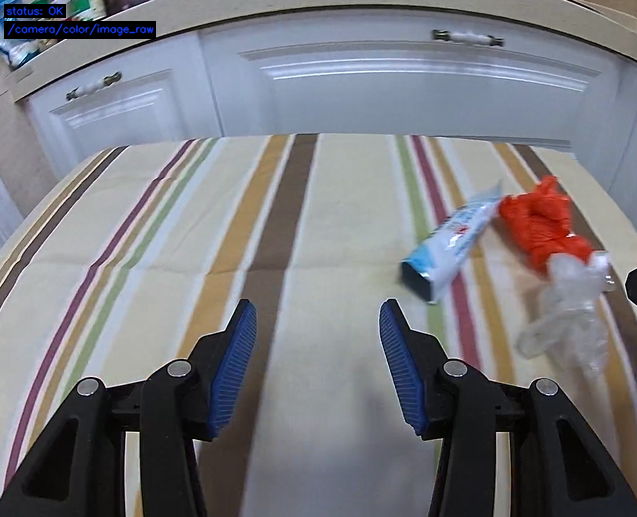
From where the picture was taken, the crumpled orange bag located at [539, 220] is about 20 cm away.
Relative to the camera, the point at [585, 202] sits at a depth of 26 cm.
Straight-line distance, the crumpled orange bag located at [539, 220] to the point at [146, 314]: 30 cm.
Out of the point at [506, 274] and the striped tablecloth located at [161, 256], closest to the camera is the point at [506, 274].
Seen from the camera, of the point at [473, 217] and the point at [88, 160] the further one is the point at [88, 160].
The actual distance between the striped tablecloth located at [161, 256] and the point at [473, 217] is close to 25 cm.
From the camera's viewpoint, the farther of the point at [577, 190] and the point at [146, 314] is the point at [577, 190].
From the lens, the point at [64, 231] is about 29 cm away.
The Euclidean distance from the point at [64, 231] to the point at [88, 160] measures 20 cm.
